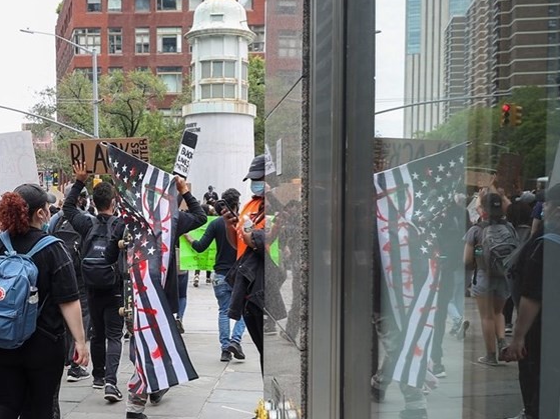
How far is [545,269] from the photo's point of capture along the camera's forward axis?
2.15 metres

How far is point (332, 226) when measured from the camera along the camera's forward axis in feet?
10.5

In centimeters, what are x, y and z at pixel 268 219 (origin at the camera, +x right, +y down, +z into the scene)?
(-7, 6, 472)

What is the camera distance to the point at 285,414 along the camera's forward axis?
3.87 m

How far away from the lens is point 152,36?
249 ft

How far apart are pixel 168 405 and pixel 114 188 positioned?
6.25 feet

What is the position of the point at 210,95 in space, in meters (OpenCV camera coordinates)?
(-1.84, -3.03, 20.47)

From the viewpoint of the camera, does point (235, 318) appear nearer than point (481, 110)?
No

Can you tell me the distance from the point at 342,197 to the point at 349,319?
50cm

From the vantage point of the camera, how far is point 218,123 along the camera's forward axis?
1837cm

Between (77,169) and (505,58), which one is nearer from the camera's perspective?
(505,58)

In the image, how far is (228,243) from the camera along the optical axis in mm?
8742

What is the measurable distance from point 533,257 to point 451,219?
0.29 m

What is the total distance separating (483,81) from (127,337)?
805 cm

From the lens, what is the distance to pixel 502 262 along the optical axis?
2.12m

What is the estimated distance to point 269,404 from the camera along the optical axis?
4.36 metres

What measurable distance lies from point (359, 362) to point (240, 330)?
598 centimetres

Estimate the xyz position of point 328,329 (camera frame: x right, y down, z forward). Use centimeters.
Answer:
(20, 51, 326)

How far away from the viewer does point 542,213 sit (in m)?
2.09

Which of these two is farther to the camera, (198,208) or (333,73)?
(198,208)

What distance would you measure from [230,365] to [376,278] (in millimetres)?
5750

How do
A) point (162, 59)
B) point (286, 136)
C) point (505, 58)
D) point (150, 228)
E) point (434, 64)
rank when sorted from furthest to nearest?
point (162, 59), point (150, 228), point (286, 136), point (434, 64), point (505, 58)

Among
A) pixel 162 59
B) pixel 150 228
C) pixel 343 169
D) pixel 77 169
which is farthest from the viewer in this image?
pixel 162 59
